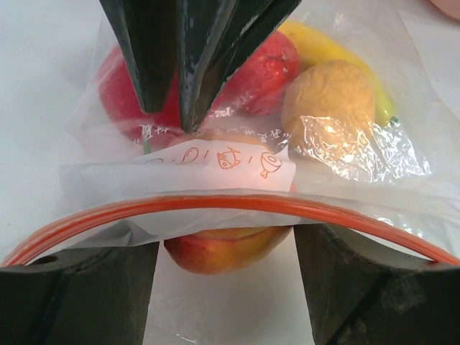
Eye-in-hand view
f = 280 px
- How far does the arm still need to advance before the fingertips are even with the banana @ (317,48)? Answer in mm. Roughly is fine. Tell me briefly.
- Estimated 111 millimetres.
- Does the banana @ (317,48) appear on the right-hand side relative to the gripper? Answer yes or no.
- Yes
